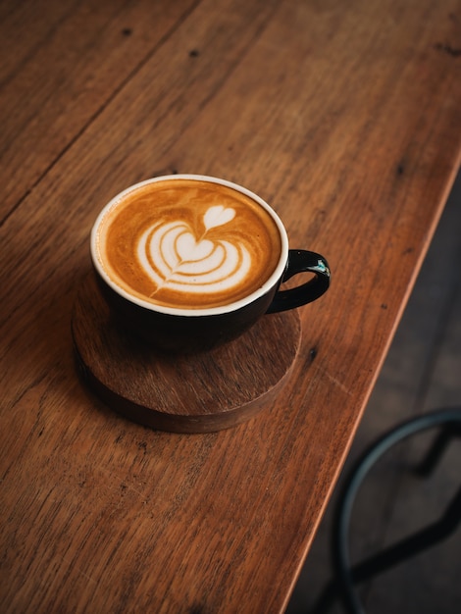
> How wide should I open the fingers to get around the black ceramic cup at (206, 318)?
Close to 0.088 m.
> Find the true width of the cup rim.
Best guess: 0.099 m.
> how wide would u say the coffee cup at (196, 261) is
Something like 0.092 m.
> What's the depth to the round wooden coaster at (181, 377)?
The camera is 0.514 m from the round wooden coaster at (181, 377).
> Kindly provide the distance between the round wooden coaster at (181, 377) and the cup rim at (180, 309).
They're about 0.057 m apart.
